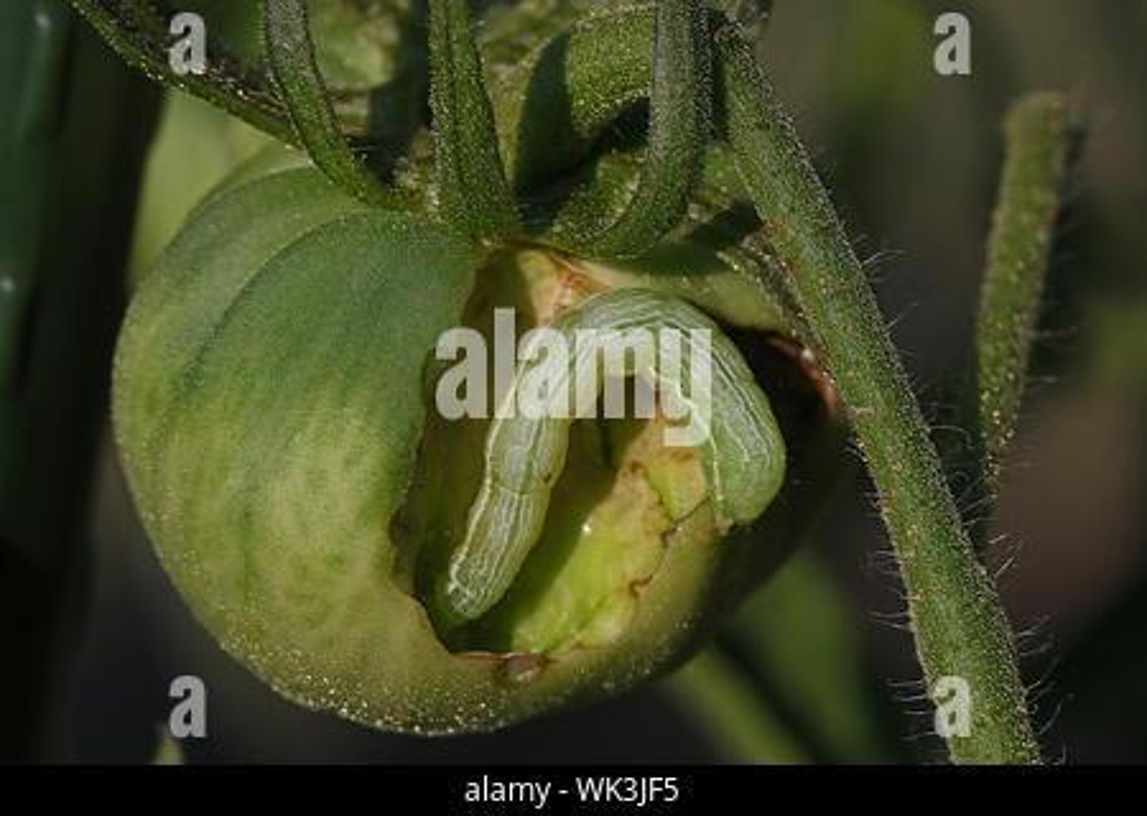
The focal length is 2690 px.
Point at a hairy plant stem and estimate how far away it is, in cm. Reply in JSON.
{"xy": [880, 422], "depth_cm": 14.7}
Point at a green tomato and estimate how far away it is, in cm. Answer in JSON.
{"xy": [391, 480], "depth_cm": 15.8}
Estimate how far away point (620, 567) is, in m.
0.167
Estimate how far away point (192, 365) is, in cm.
16.6
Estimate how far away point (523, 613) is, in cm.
16.7
